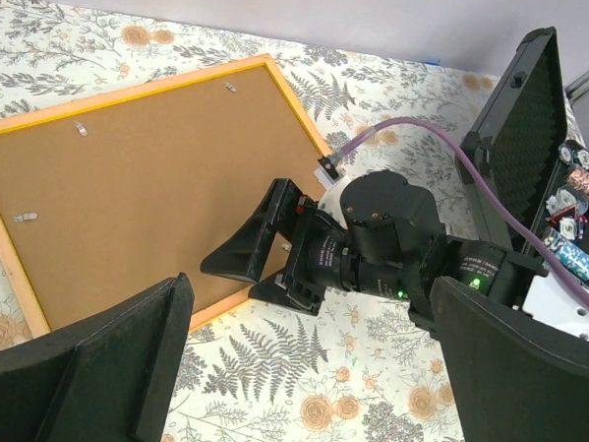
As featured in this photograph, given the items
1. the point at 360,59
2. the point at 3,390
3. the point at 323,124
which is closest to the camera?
the point at 3,390

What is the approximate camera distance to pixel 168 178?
575 mm

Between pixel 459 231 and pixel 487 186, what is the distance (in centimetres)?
17.2

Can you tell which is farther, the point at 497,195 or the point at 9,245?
the point at 497,195

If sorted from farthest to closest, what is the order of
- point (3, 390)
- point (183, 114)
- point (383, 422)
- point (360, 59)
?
point (360, 59), point (183, 114), point (383, 422), point (3, 390)

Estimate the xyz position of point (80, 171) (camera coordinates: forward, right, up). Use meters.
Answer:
(0.548, -0.270, 0.062)

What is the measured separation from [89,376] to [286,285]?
31.4cm

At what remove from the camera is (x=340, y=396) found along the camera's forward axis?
520mm

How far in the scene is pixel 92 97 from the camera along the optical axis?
0.59m

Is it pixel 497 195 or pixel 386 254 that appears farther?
pixel 497 195

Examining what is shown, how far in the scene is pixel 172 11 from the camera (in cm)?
66.5

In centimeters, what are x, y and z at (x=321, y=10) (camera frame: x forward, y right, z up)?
(68.4, 4.4, 34.0)

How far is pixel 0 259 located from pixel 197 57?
39.1 centimetres

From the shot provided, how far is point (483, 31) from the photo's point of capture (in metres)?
0.75

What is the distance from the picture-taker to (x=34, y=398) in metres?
0.07

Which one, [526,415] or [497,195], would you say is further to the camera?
[497,195]

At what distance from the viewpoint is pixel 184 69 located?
65.2 centimetres

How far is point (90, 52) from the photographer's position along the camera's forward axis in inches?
24.47

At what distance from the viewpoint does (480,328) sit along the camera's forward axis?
103mm

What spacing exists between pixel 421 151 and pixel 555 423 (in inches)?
26.89

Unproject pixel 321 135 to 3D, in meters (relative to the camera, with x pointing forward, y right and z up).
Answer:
(0.670, 0.043, 0.135)

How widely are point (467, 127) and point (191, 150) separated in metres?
0.50

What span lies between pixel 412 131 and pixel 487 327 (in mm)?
671
